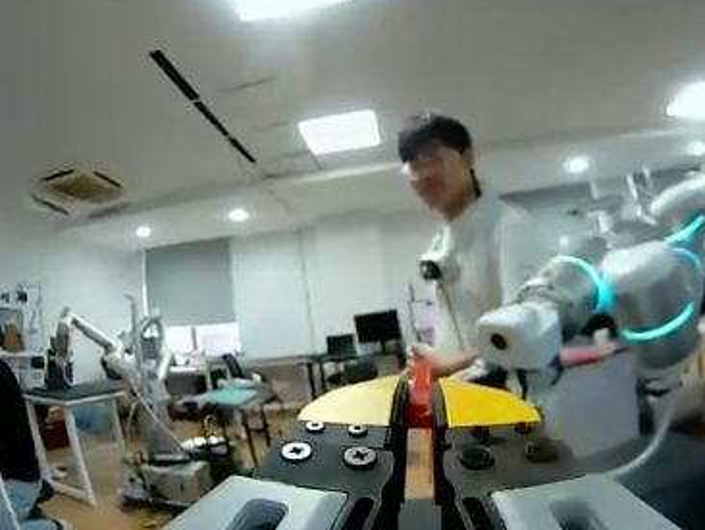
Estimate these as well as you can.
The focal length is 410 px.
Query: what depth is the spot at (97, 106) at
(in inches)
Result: Looks like 88.1 inches.
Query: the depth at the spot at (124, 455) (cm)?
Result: Close to 295.6 centimeters.
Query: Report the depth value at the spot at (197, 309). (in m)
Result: Close to 5.470 meters.
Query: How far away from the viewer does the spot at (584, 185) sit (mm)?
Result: It's about 4722 millimeters away.
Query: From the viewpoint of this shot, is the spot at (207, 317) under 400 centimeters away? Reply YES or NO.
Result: NO
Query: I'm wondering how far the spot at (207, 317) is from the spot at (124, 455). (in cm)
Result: Around 267.2 centimeters.
